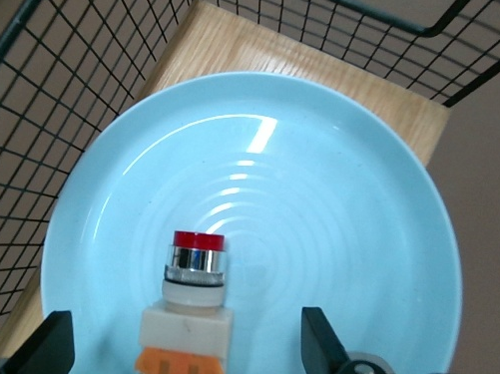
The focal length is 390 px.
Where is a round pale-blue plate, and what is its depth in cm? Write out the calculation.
Pixel: (340, 207)
Edges: (47, 239), (455, 239)
Size in the image = 455 - 47 = 408 px
True size ~ 17.8 cm
Depth = focal length * true size / size in the image = 390 * 17.8 / 408 = 17.0 cm
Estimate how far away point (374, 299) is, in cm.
17.2
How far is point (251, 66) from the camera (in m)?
0.206
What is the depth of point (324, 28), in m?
0.384
